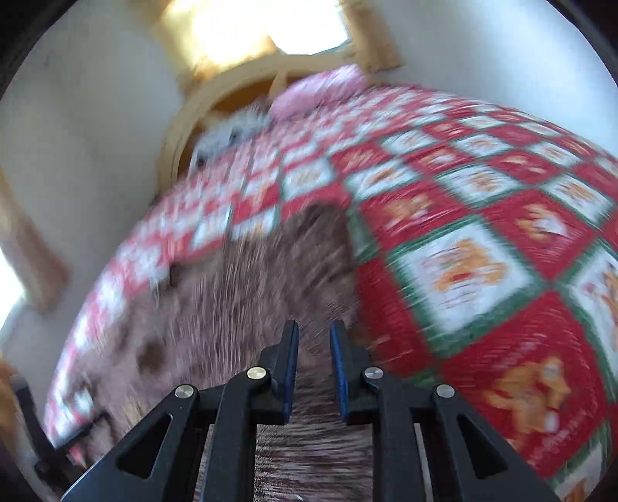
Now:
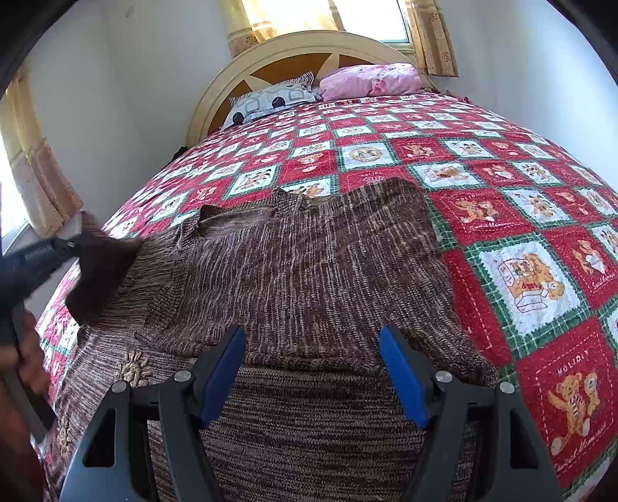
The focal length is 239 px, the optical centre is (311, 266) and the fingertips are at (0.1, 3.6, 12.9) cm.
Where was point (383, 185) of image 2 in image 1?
[306, 210]
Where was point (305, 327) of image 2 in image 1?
[241, 357]
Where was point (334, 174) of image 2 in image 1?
[277, 204]
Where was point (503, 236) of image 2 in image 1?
[433, 228]
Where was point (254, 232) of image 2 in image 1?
[210, 279]
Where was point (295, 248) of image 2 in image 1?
[237, 289]
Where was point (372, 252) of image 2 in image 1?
[292, 280]
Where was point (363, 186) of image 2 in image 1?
[295, 214]
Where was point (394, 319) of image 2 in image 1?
[304, 340]
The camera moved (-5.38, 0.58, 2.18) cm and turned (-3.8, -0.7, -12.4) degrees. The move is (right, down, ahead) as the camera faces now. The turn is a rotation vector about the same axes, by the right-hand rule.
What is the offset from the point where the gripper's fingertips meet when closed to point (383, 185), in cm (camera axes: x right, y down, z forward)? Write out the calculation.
In image 1: (306, 210)
Lens distortion: too large to triangulate
Estimated depth ~ 20.1 cm
Right of the camera ~ 6.6 cm
Down from the camera ~ -7.4 cm
Offset = (right, down, depth) - fingertips = (6.6, -7.4, 20.1) - (0.1, 3.6, 12.9) = (6.5, -11.0, 7.2) cm
Between the fingers? no
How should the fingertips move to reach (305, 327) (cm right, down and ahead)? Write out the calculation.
In image 1: (241, 357)
Lens distortion: too large to triangulate
Estimated depth ~ 13.3 cm
Right of the camera = (x - centre x) * depth / focal length = (305 - 311) * 13.3 / 239 = -0.3 cm
Down from the camera = (y - centre y) * depth / focal length = (327 - 266) * 13.3 / 239 = 3.4 cm
Offset = (right, down, depth) - fingertips = (-0.3, 3.4, 13.3) - (0.1, 3.6, 12.9) = (-0.4, -0.2, 0.4) cm
Between the fingers? yes
